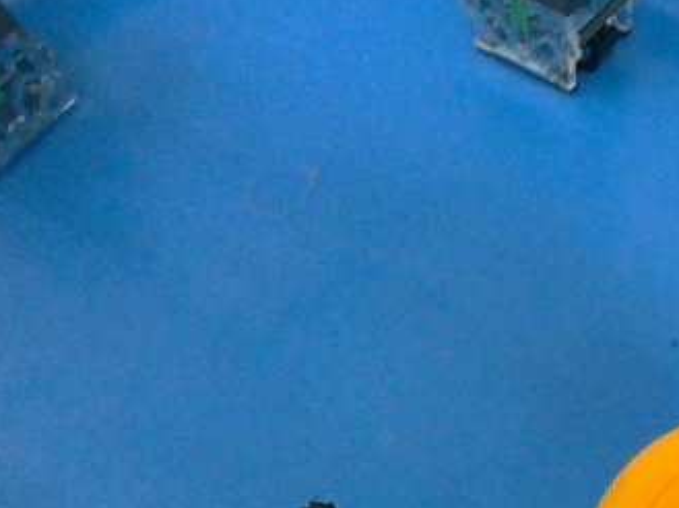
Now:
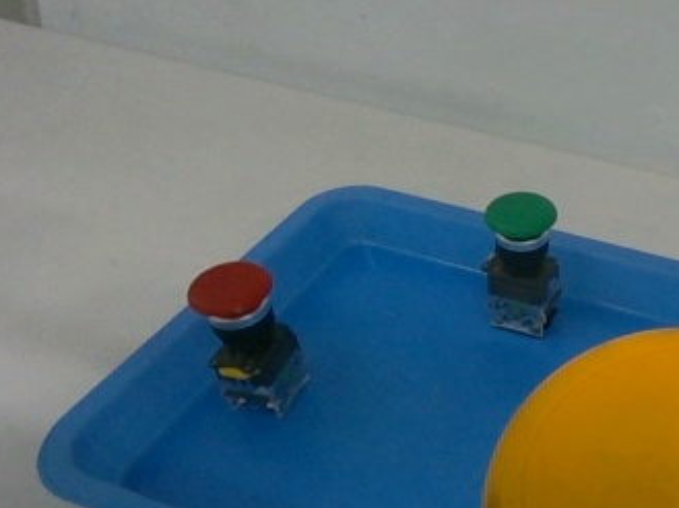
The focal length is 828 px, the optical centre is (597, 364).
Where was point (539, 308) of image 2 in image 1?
[567, 21]
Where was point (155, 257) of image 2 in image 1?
out of view
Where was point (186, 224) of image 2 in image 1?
out of view
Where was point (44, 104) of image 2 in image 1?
out of view
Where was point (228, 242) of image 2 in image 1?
out of view
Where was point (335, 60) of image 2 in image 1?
out of view
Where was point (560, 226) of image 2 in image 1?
out of view
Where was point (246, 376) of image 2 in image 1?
out of view
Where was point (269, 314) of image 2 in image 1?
out of view
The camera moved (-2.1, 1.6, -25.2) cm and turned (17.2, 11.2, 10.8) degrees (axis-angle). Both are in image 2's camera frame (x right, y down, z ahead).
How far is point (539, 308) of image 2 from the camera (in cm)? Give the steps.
In image 1: (567, 21)
Lens distortion: small
Corrected for the turn = (567, 21) rotated by (-17.2, -11.2, -10.8) degrees = (370, 306)
Parallax in x = 370 - 539 = -169 px
Pixels from centre = 370 - 597 = -227 px
Depth = (focal length * move right - pixels from centre * move ahead) / parallax = (828 * (-2.1) - (-227) * (-25.2)) / (-169) = (-1738.8 - 5720.4) / (-169) = -7459.2 / (-169) = 44.1 cm
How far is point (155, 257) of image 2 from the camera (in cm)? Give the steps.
In image 1: out of view, so can't triangulate
Depth by eye ≈ 51.2 cm
